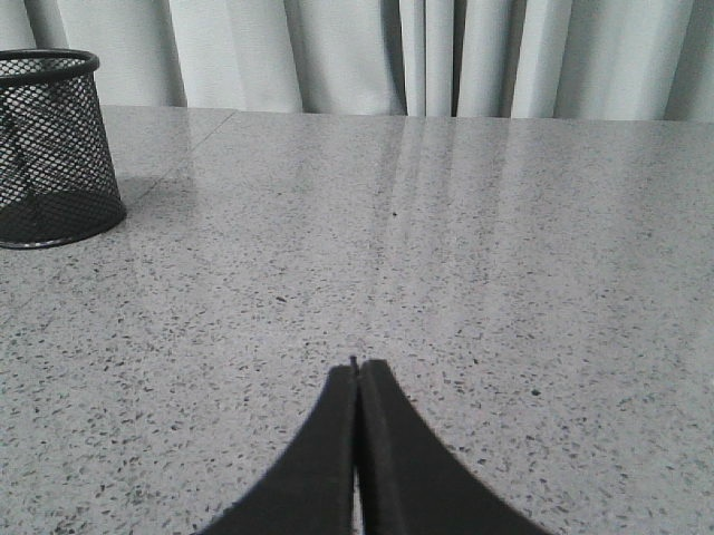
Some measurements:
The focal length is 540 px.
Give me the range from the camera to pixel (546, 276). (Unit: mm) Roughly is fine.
296

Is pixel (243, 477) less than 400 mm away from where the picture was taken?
Yes.

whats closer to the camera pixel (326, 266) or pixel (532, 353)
pixel (532, 353)

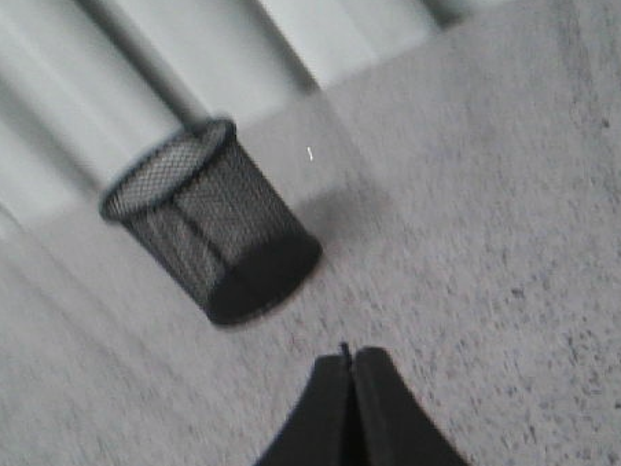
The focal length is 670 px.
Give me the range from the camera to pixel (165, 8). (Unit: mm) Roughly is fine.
641

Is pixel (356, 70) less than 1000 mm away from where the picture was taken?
Yes.

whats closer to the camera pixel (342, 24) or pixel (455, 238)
pixel (455, 238)

